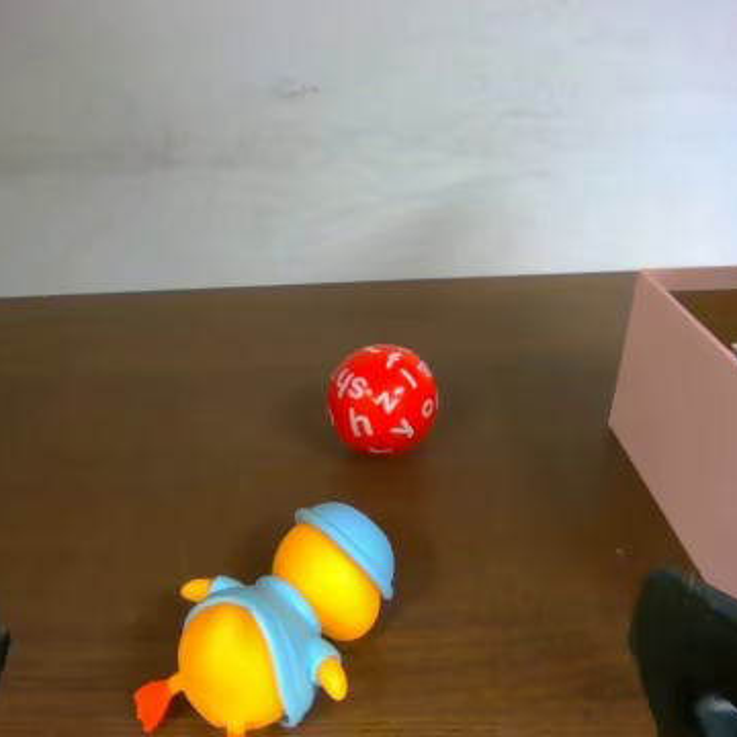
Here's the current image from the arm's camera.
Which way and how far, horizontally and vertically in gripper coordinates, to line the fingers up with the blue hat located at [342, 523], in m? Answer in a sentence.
To center the blue hat located at [342, 523] on the tool axis, the gripper moves 0.009 meters to the right and 0.114 meters down.
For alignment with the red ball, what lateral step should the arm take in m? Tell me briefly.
Estimate: 0.034 meters to the right.
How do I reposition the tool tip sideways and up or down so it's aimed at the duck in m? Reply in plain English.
0.024 meters to the left and 0.124 meters down, then it's aligned.
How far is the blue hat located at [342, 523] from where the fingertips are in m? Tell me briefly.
roughly 0.196 meters
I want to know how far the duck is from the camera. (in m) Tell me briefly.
0.239 meters.
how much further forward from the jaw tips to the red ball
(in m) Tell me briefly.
Something like 0.256 meters.
